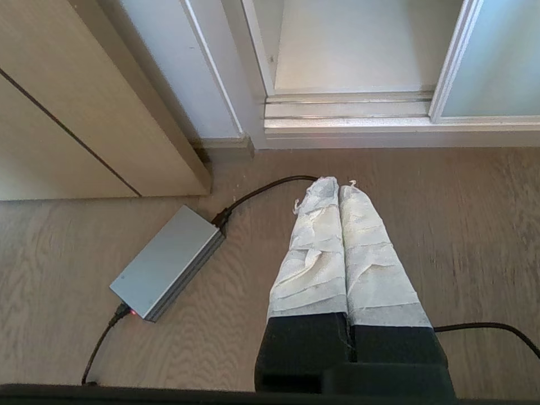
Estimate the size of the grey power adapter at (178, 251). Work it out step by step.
True size ~ 20.5 cm
Opposite edges: (129, 306), (206, 221)
Size in the image = sqrt((206 - 129)**2 + (306 - 221)**2) = 115 px
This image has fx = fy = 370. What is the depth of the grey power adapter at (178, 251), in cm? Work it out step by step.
Depth = focal length * true size / size in the image = 370 * 20.5 / 115 = 66.0 cm
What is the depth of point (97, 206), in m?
0.825
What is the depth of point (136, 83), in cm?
49.6
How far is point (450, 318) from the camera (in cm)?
66.9
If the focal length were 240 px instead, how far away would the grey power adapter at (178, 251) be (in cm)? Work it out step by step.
Depth = focal length * true size / size in the image = 240 * 20.5 / 115 = 42.8 cm
